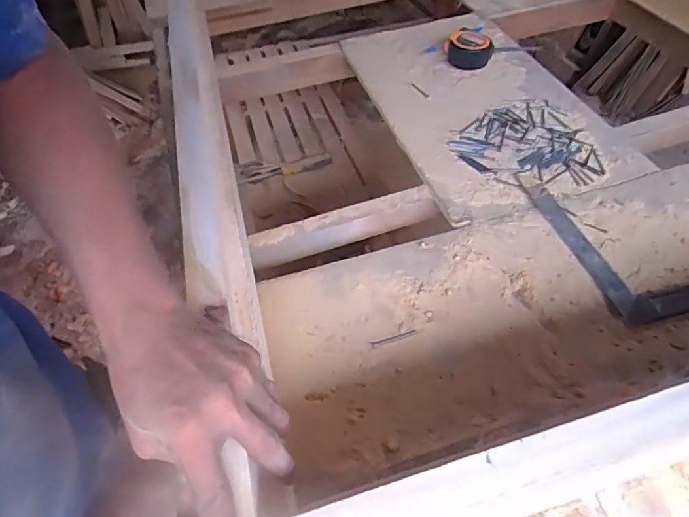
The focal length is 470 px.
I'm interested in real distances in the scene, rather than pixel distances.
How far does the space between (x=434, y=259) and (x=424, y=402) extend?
17.4 centimetres

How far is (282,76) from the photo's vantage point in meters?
0.966

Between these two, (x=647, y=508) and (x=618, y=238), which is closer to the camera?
(x=647, y=508)

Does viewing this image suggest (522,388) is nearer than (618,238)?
Yes

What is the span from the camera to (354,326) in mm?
488

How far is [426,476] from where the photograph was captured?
0.278 meters

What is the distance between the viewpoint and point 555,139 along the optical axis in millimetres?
675

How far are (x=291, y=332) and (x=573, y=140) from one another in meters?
0.498

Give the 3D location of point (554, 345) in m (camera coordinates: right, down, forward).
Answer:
(0.206, 0.086, 0.450)

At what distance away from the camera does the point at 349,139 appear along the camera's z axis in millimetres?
1295

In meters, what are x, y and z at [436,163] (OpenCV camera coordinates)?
(0.131, -0.135, 0.657)

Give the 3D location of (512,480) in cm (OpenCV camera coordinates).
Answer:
(10.0, 13.2, 27.4)

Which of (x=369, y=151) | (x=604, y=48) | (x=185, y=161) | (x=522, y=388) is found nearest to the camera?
(x=522, y=388)

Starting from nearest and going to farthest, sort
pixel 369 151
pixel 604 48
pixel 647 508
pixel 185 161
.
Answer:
pixel 647 508, pixel 185 161, pixel 369 151, pixel 604 48

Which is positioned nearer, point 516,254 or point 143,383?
point 143,383

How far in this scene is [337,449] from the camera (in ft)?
1.338

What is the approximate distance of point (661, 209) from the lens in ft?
1.860

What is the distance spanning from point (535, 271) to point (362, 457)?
277mm

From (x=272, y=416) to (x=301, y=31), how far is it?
2610 millimetres

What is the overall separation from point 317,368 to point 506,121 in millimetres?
488

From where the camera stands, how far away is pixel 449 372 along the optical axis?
0.445 m

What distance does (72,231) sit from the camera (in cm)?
30.2

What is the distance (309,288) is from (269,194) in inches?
25.41
